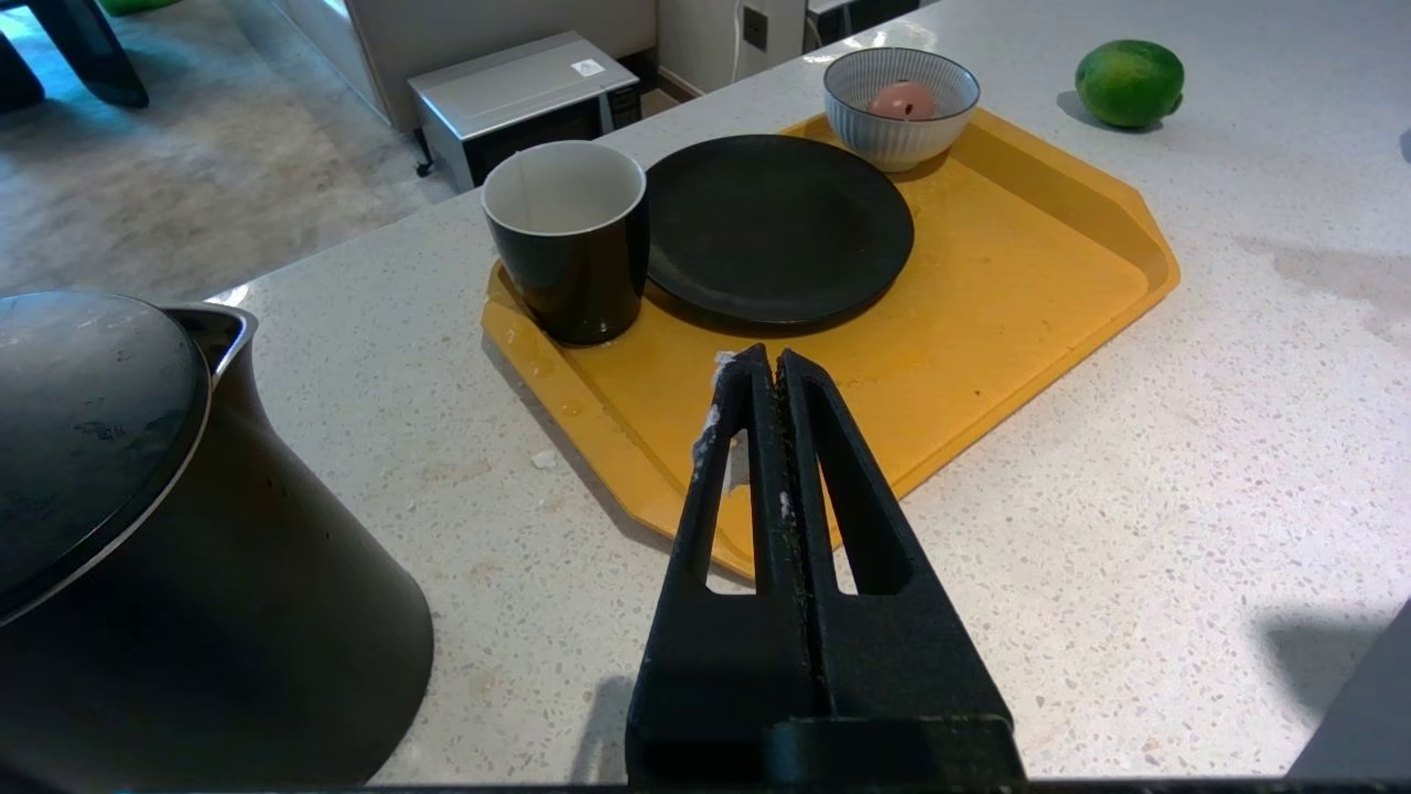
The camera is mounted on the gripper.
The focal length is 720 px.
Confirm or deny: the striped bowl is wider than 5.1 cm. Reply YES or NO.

YES

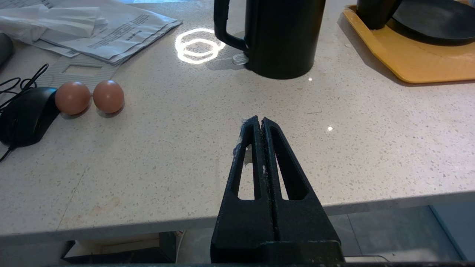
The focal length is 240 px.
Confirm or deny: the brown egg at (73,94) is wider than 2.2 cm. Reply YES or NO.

YES

